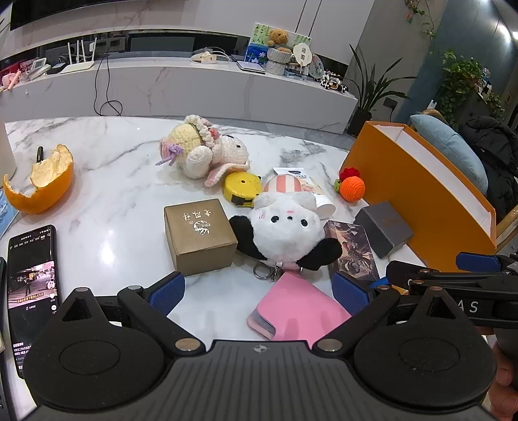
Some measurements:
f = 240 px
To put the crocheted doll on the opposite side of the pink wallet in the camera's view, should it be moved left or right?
right
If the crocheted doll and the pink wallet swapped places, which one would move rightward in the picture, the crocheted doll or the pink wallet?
the crocheted doll
